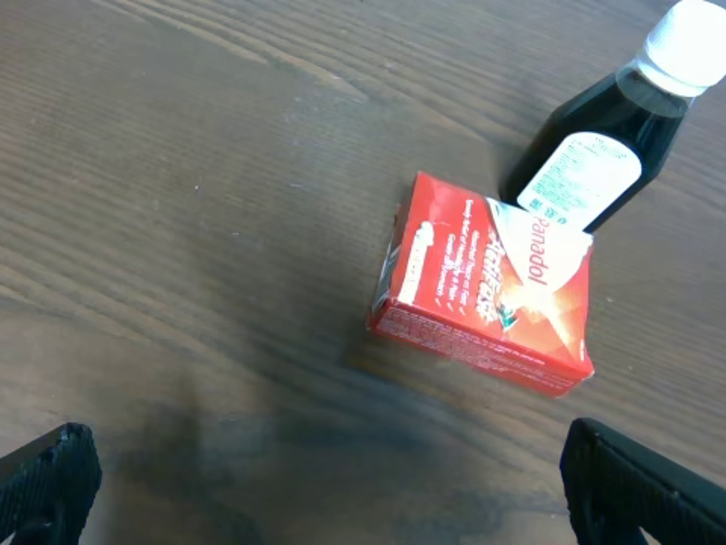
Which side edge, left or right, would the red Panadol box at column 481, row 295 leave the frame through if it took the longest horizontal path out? left
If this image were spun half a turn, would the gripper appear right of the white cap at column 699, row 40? yes
